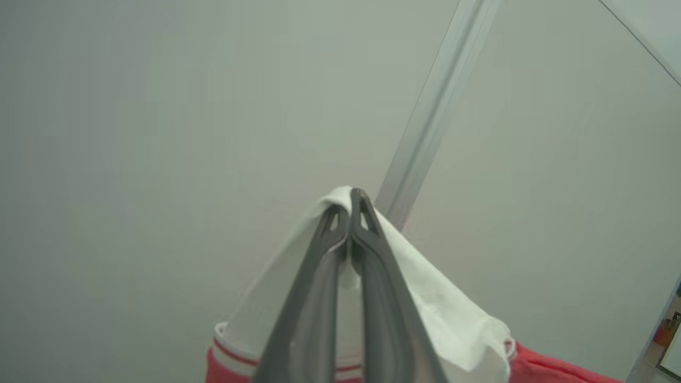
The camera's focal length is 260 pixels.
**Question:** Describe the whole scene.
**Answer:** Two dark gripper fingers hold up white cloth with red parts, which drapes down on both sides. Behind it is a plain pale grey surface crossed by a slanted pale strip. A small, blurry bit of the room beyond shows at the lower right edge.

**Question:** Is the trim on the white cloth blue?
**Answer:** No, it's red.

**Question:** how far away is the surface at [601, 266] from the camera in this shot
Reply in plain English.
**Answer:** Measured from the camera, the surface at [601, 266] is 48 centimetres away.

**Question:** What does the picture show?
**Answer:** A dark gripper pinches a piece of white and red fabric in front of a pale grey panelled wall.

